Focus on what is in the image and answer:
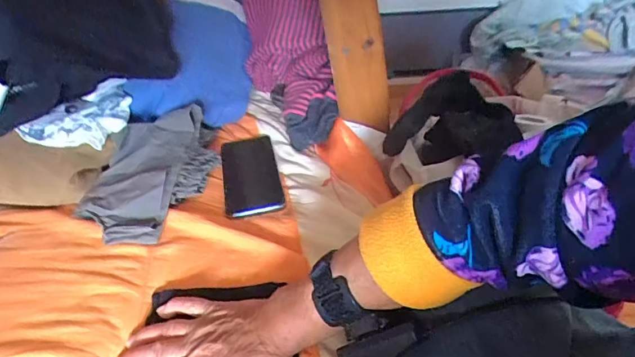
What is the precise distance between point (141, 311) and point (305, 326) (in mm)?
186

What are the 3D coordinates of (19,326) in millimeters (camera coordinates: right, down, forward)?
(-291, 145, 430)

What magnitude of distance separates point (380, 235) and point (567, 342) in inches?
6.54

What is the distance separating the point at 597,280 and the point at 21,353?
0.472 m

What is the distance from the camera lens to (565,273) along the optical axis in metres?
0.258

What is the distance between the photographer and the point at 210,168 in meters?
0.598

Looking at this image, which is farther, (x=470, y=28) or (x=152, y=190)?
(x=470, y=28)

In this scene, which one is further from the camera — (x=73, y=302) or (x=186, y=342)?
(x=73, y=302)

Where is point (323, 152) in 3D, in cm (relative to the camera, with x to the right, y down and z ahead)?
(0.9, -3.6, 61.5)

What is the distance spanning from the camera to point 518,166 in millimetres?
269

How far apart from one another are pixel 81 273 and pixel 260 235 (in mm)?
198

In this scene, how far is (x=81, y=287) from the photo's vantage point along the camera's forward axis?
0.464 metres

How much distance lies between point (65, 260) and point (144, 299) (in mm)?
119

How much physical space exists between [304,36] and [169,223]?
33.6 centimetres

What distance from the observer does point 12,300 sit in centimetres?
45.8

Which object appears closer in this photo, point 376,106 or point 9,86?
point 9,86

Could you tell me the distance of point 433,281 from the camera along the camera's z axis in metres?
0.317

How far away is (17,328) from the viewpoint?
43.0 cm

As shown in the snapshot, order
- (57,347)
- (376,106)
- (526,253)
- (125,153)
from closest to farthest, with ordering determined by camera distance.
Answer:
(526,253)
(57,347)
(125,153)
(376,106)

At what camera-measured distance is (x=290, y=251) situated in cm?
47.5

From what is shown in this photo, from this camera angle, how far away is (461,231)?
29.3 centimetres

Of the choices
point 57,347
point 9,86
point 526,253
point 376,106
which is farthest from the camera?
point 376,106

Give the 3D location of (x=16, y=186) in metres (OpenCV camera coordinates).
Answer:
(-0.382, 0.010, 0.556)
